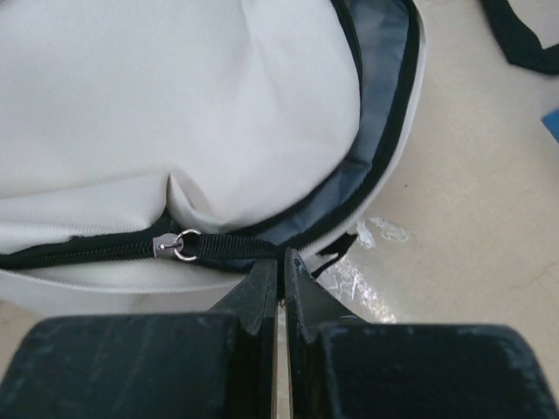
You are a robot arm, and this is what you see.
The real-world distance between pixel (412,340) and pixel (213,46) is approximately 0.173 m.
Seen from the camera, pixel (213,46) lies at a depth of 0.169 m.
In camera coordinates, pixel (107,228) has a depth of 0.140 m.
